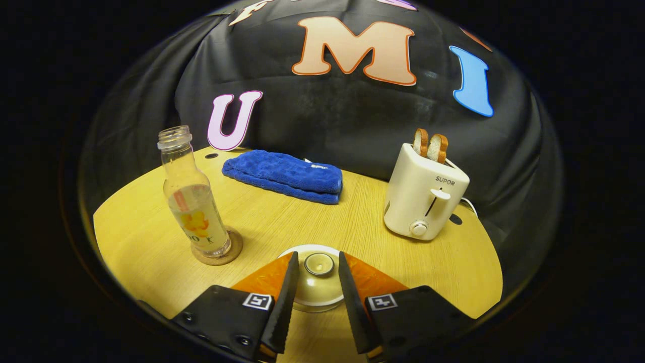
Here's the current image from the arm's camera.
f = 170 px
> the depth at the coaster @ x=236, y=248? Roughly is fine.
21 cm.
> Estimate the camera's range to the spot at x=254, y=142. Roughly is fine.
63 cm.
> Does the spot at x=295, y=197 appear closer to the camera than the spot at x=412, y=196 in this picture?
No.
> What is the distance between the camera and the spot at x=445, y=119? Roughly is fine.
34 cm.
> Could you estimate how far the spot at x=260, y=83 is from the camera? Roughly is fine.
46 cm.
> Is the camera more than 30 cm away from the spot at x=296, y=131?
Yes.
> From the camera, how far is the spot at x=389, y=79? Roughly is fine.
35 cm.
